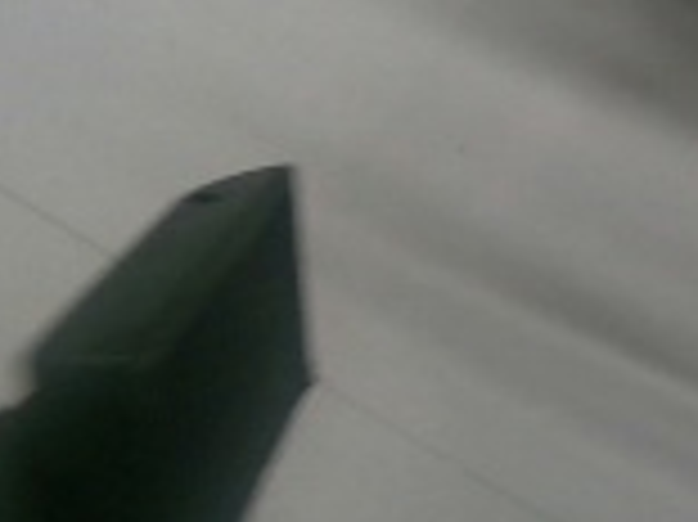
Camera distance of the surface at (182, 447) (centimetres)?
~7.3 cm.
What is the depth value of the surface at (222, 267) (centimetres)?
~7.9 cm.
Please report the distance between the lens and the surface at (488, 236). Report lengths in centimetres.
~21.4 cm.
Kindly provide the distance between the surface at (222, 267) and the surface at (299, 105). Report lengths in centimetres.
~16.3 cm.
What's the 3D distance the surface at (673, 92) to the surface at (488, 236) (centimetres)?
~5.5 cm.
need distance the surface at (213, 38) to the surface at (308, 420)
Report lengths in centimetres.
~10.0 cm.
